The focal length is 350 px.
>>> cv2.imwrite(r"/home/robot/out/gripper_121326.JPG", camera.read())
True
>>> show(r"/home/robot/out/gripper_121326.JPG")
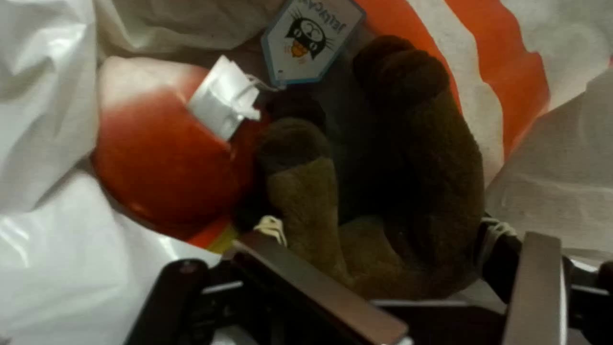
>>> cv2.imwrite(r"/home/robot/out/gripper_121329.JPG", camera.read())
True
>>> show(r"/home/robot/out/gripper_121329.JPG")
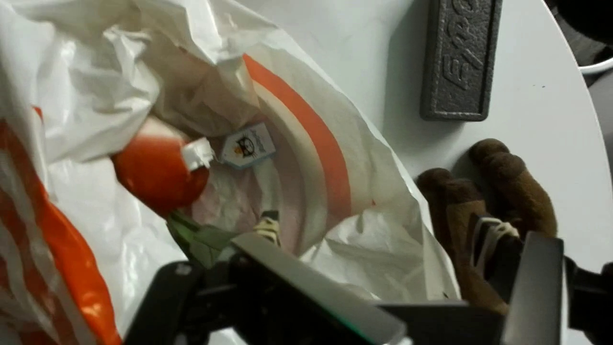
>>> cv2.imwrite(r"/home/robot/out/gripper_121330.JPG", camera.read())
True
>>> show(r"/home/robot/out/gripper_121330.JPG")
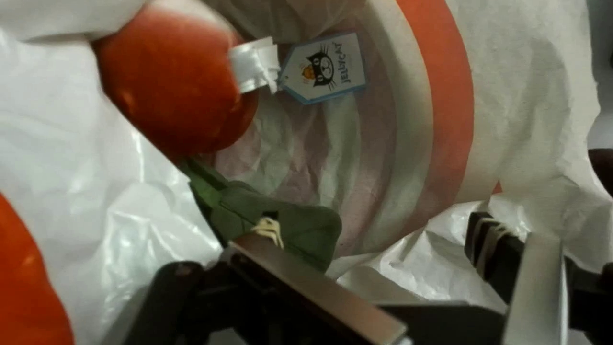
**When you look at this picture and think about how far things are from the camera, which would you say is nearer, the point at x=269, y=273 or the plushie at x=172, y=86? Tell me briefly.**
Looks like the point at x=269, y=273.

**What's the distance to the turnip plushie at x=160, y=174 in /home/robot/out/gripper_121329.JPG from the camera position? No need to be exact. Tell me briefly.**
Looks like 28 centimetres.

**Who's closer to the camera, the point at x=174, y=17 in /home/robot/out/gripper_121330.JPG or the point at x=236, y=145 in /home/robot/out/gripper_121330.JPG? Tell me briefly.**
Looks like the point at x=174, y=17 in /home/robot/out/gripper_121330.JPG.

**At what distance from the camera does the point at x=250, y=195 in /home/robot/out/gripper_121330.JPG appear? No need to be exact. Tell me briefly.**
It's about 21 centimetres away.

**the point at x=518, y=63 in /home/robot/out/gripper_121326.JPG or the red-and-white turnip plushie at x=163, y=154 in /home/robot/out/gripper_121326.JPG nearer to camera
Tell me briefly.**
Should be the red-and-white turnip plushie at x=163, y=154 in /home/robot/out/gripper_121326.JPG.

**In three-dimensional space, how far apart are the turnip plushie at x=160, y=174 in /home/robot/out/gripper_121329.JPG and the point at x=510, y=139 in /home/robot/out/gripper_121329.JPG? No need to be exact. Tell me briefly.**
I get 31 centimetres.

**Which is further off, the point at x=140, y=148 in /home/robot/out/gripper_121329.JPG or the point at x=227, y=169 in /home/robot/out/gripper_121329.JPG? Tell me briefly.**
I think the point at x=227, y=169 in /home/robot/out/gripper_121329.JPG.

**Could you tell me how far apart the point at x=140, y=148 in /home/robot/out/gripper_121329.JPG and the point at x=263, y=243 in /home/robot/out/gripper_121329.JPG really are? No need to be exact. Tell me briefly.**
Roughly 20 centimetres.

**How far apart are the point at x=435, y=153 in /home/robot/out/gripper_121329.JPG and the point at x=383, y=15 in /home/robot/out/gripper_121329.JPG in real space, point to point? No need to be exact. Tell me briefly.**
roughly 13 centimetres

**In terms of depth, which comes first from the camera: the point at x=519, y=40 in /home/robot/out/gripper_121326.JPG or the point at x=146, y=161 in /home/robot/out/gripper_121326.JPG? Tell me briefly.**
It's the point at x=146, y=161 in /home/robot/out/gripper_121326.JPG.

